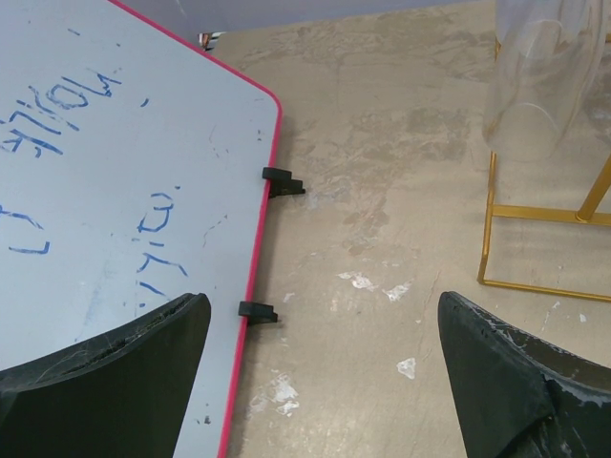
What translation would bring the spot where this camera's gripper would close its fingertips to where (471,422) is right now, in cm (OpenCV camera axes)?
(3.9, 2.6, -4.1)

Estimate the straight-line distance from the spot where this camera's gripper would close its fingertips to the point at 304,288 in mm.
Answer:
263

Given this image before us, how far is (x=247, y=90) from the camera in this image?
19.11 inches

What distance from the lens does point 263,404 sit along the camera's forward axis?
36.2cm

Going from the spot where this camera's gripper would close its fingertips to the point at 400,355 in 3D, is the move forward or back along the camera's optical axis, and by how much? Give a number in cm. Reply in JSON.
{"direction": "forward", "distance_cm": 20.0}

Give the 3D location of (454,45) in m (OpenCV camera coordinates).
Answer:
(0.199, -0.245, 0.531)

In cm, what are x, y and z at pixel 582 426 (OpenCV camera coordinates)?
(4.1, 2.9, 5.7)

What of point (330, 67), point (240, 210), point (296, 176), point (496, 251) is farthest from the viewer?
point (330, 67)

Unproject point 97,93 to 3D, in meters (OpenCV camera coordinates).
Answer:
(-0.182, -0.120, 0.379)

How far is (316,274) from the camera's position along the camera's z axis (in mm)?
413

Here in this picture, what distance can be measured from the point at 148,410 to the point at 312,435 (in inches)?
10.48

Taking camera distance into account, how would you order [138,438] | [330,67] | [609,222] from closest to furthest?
[138,438] < [609,222] < [330,67]

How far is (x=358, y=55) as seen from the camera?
574 mm

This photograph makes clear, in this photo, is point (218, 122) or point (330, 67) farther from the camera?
point (330, 67)

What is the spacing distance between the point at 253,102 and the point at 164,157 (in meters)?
0.14

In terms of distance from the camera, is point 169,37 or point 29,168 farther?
point 169,37

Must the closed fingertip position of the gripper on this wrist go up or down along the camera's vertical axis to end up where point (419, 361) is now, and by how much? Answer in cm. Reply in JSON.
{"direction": "down", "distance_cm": 8.6}

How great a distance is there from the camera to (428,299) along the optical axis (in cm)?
36.6

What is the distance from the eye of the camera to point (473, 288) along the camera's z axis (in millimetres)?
359

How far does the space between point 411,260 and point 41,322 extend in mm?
301

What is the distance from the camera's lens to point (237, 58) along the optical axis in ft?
2.14

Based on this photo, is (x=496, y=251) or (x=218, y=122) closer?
(x=496, y=251)

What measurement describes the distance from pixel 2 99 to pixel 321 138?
306 mm

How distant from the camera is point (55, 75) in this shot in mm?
363

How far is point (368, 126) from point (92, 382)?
0.46 metres

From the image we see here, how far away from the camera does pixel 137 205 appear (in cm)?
36.3

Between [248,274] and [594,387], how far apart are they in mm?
353
